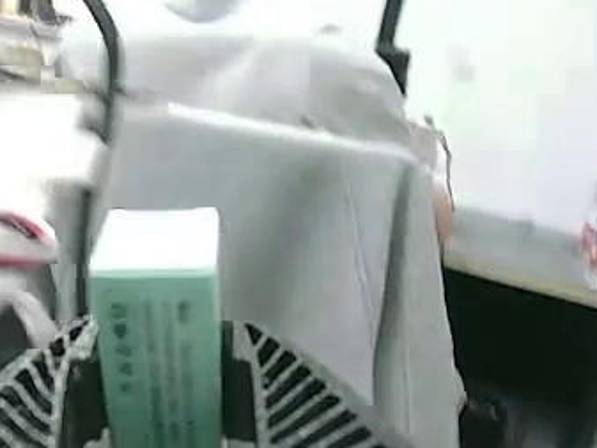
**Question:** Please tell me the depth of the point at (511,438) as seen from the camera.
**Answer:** Maybe 144.9 centimetres.

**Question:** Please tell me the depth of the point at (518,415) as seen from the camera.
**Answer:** Maybe 144.0 centimetres.

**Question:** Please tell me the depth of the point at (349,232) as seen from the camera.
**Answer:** Maybe 57.9 centimetres.

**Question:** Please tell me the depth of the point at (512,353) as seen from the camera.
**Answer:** Maybe 142.7 centimetres.

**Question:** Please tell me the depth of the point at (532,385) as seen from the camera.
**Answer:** Maybe 142.8 centimetres.

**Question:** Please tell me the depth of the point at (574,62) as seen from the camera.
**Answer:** Maybe 151.5 centimetres.

